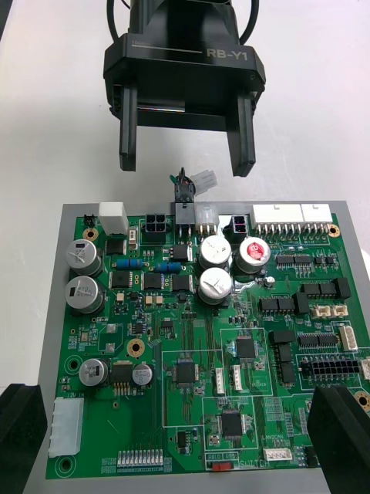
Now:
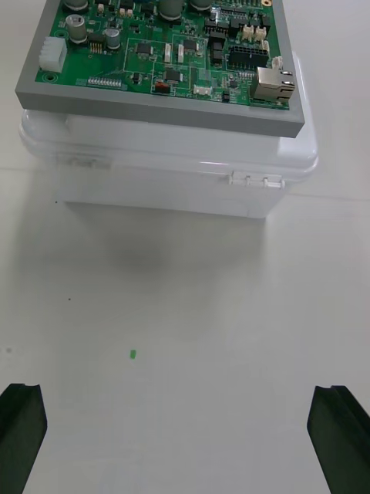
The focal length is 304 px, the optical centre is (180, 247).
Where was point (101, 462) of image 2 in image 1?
out of view
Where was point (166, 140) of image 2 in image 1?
hidden
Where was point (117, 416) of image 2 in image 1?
out of view
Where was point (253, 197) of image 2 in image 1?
hidden
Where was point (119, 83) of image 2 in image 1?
[160, 459]
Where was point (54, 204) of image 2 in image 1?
hidden
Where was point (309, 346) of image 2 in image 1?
out of view
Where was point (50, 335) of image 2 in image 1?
out of view
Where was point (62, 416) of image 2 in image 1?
out of view
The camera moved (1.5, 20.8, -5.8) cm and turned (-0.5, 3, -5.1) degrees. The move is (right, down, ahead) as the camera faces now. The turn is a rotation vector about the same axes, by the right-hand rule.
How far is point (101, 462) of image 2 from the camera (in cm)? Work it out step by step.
Match in image 1: out of view, so can't triangulate
Depth by eye: about 25.0 cm
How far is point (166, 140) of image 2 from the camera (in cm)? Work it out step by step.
Match in image 1: hidden, so can't triangulate
Depth by eye: about 23.3 cm
